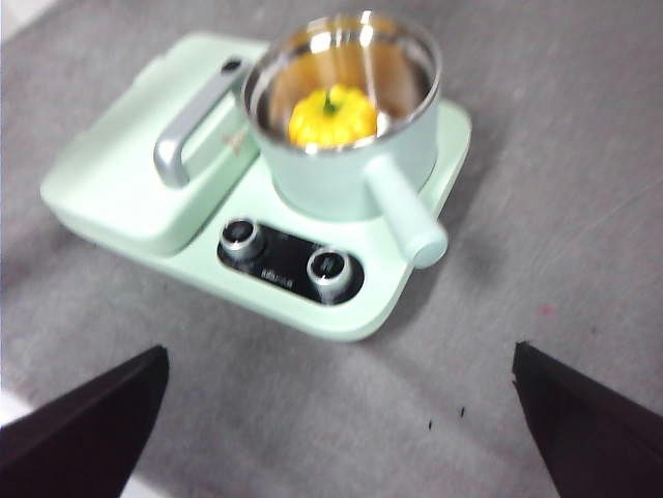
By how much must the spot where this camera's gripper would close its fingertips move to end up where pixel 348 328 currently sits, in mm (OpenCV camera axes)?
(5, 30, 222)

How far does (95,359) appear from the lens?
0.427 metres

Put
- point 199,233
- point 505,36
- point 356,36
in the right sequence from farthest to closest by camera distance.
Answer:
point 505,36 → point 199,233 → point 356,36

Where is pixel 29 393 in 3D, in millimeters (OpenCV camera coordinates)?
(-278, 131, 419)

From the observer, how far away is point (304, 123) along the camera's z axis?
400 millimetres

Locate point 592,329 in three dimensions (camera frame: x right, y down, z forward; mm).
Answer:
(198, 64, 369)

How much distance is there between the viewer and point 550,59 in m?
0.550

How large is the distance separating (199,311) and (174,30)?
0.503 m

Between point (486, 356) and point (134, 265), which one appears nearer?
point (486, 356)

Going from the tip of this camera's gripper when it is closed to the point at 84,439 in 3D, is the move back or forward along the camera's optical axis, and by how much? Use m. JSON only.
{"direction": "back", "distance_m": 0.034}

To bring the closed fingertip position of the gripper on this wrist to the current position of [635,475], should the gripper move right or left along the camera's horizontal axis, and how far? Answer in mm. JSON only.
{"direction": "right", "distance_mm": 49}

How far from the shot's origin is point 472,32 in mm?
602

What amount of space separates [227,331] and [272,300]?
0.080m

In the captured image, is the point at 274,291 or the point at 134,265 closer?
the point at 274,291

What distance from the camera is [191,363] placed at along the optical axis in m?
0.409

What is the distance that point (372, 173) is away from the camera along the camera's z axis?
0.338 meters

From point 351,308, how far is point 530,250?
0.587 feet

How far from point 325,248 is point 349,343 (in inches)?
3.49

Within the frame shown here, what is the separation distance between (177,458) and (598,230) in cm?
40.1

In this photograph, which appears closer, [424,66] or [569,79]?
[424,66]

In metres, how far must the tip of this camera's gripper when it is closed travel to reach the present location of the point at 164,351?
0.049

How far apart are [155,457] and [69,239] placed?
0.894ft

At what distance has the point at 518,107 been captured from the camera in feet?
1.694

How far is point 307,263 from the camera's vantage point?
378 mm

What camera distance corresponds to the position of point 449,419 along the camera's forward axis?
1.146ft

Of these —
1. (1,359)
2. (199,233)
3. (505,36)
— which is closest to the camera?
(199,233)

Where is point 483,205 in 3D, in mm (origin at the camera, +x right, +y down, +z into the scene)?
(138, -40, 452)
